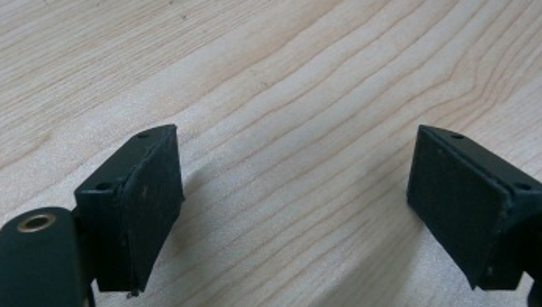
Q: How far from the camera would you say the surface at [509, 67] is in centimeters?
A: about 12.6 cm
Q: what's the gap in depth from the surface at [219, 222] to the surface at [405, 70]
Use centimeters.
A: about 2.5 cm
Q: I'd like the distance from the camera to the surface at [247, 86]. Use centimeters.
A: about 12.1 cm
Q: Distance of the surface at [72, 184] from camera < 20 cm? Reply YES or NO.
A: YES
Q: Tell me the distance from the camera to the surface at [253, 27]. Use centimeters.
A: about 13.3 cm
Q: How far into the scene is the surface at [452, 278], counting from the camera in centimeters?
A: about 9.3 cm
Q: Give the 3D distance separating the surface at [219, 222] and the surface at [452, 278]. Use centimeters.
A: about 6.7 cm
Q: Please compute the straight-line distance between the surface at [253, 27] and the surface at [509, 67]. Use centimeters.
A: about 9.8 cm
